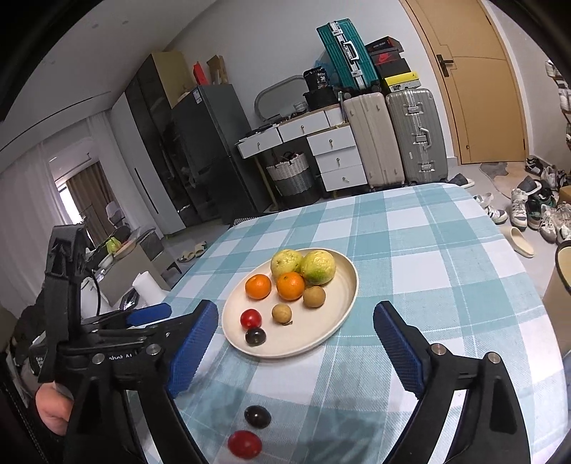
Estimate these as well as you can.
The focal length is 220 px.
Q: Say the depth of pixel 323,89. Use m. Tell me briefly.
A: The depth of pixel 323,89 is 1.295 metres.
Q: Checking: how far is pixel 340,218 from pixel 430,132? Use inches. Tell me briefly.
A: distance from pixel 340,218 to pixel 430,132 is roughly 49.7 inches
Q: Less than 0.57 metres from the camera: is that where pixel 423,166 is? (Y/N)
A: N
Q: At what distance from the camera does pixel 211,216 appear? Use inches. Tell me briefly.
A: Pixel 211,216 has a depth from the camera of 98.6 inches.
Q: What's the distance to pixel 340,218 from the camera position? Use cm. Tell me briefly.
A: The depth of pixel 340,218 is 47.2 centimetres.
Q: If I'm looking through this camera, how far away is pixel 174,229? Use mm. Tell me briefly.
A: The z-distance from the camera to pixel 174,229 is 2887 millimetres.
